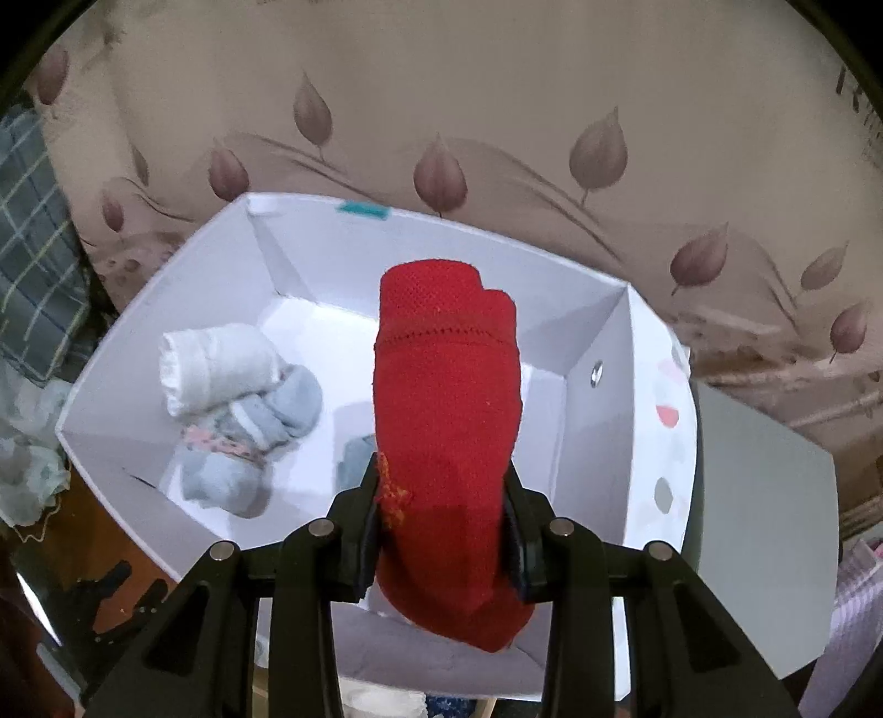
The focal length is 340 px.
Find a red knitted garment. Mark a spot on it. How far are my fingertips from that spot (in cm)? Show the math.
Where the fingertips would meet: at (442, 469), depth: about 12.9 cm
Red knitted garment: at (446, 365), depth: about 9.2 cm
Ahead = object depth - fingertip depth = 9.2 - 12.9 = -3.7 cm
Right of the fingertips: about 0.1 cm
Down from the fingertips: about -3.9 cm
Distance = sqrt(ahead^2 + right^2 + down^2) = sqrt((-3.7)^2 + 0.1^2 + (-3.9)^2) = 5.4 cm
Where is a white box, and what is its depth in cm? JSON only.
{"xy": [292, 265], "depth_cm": 26.7}
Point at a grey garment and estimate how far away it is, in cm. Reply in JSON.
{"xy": [296, 400], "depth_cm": 23.5}
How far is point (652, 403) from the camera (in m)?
0.274
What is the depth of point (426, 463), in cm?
9.0
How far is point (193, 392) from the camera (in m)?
0.181
